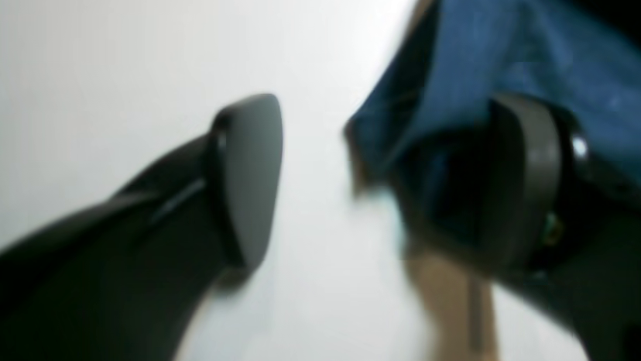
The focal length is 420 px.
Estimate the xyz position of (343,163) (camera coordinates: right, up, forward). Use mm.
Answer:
(8, 6, 130)

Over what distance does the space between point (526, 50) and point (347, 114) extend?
2.34 inches

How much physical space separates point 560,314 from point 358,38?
0.351 ft

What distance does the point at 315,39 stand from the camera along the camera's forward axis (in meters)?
0.133

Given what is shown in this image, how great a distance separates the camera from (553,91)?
0.393ft

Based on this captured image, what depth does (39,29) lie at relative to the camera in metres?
0.137

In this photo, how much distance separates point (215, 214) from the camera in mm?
88

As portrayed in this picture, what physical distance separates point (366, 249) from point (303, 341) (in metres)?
0.031

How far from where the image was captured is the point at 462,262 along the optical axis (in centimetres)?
12.6

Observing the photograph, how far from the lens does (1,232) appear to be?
0.132m

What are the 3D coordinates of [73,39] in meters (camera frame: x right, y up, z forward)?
(-0.074, 0.043, 0.136)

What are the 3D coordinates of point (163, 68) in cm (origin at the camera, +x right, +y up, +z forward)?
(-4.7, 3.4, 13.4)

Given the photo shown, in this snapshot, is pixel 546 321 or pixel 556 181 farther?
pixel 546 321

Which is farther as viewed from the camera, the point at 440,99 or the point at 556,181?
the point at 440,99

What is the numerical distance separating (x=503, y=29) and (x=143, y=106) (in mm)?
112

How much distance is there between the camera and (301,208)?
12.9cm

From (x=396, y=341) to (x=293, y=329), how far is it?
0.030 m

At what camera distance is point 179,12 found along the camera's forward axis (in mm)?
135

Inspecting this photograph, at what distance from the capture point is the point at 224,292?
12.9 cm

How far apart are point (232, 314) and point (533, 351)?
0.089m
